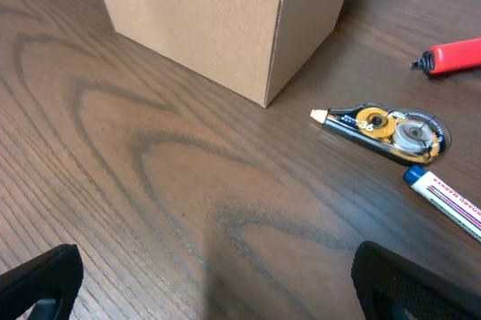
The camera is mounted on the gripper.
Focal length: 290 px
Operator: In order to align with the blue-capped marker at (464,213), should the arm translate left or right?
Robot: I'd say right.
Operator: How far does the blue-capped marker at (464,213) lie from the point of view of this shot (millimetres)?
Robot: Its depth is about 180 mm.
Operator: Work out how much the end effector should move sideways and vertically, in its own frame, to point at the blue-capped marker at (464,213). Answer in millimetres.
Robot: Shift 157 mm to the right and 35 mm down.
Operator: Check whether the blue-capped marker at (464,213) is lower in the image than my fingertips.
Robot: No.
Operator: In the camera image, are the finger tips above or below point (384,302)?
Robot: The finger tips appear above point (384,302) in the camera image.
